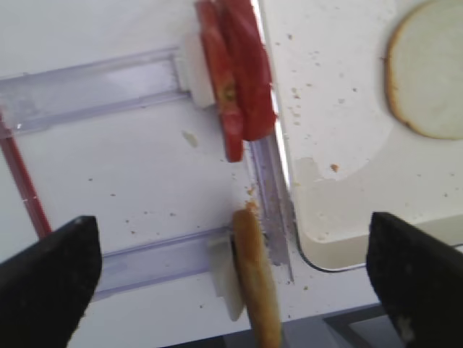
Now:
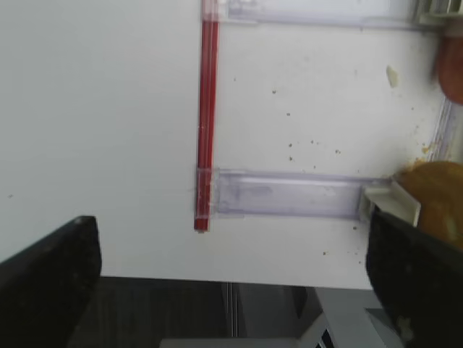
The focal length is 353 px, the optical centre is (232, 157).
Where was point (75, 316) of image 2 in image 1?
on the gripper
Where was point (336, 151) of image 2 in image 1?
[171, 214]
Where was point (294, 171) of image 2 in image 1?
[139, 242]
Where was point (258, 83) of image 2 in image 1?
[71, 176]
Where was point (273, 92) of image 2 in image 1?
[90, 180]
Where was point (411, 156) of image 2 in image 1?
[240, 200]
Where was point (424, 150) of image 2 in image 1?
[249, 192]
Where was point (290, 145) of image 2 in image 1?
[127, 221]
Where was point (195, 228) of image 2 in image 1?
hidden
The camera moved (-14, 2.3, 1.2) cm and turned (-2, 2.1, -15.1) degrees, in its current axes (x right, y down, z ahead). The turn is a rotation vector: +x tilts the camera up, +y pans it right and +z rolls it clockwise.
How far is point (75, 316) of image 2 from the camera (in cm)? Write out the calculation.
Same point in image 1: it moves with the camera, so can't triangulate
Depth by eye ≈ 10.3 cm
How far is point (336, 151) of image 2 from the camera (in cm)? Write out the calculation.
Same point in image 1: (171, 214)
Lens distortion: small
Corrected for the turn = (171, 214) rotated by (2, -2.1, 15.1) degrees = (147, 182)
Parallax in x = 147 - 336 = -189 px
Pixels from centre = 147 - 232 = -85 px
Depth = (focal length × move right - pixels from centre × move ahead) / parallax = (353 × (-14) - (-85) × 1.2) / (-189) = (-4942 - (-102)) / (-189) = -4840 / (-189) = 25.6 cm
